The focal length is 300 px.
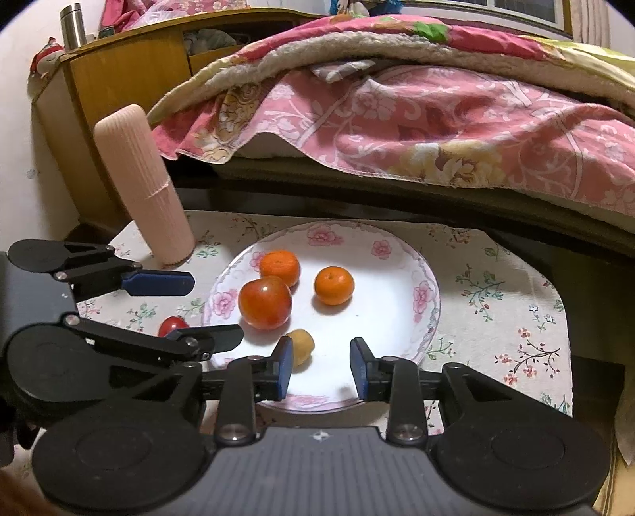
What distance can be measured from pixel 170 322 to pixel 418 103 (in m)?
0.271

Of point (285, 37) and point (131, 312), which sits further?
point (131, 312)

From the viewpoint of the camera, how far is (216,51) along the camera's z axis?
26.19 inches

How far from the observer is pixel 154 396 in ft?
0.229

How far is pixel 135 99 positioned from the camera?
0.527 m

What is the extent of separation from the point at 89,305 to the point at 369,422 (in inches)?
13.56

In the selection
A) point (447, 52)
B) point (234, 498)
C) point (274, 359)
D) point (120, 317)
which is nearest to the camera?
point (234, 498)

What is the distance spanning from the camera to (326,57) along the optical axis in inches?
8.33

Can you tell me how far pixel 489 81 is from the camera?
179 mm

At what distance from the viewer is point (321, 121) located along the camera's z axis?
23.6 centimetres

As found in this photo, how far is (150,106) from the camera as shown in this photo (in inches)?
22.65

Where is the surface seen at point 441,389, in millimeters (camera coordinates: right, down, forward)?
(38, 36, 82)

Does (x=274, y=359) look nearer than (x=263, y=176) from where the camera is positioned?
Yes

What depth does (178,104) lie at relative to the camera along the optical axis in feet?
0.960

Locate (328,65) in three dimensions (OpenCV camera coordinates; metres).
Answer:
(0.008, -0.183, 0.212)

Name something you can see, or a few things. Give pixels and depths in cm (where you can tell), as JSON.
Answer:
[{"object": "floral tablecloth", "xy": [508, 285], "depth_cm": 22.3}, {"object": "small tan fruit", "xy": [301, 345]}, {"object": "white floral plate", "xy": [397, 254], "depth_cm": 24.6}, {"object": "large red-orange fruit", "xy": [264, 303], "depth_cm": 21.2}, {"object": "ribbed pink rolled mat", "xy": [145, 186], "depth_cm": 24.7}, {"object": "wooden cabinet", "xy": [119, 79], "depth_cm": 46.1}]

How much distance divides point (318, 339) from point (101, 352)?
155 mm

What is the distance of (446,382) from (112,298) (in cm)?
35.9
